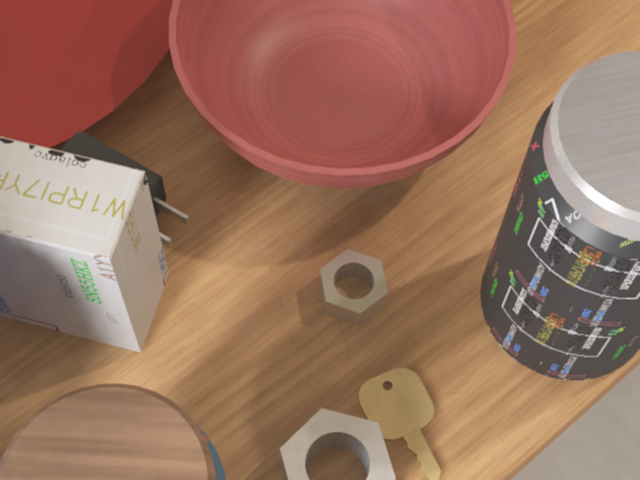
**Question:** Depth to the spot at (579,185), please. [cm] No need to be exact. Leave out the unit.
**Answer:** 34

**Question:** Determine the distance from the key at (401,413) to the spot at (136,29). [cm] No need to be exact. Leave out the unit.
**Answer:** 22

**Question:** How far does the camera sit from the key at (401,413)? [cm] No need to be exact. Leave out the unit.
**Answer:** 44

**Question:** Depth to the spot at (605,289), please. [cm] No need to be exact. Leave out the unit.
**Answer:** 37

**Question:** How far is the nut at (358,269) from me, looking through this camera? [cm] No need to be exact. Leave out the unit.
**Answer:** 46

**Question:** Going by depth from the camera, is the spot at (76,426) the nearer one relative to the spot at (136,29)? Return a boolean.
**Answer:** true

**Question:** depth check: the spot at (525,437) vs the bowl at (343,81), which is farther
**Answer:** bowl at (343,81)

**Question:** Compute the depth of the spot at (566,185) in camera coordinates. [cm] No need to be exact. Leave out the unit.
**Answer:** 34

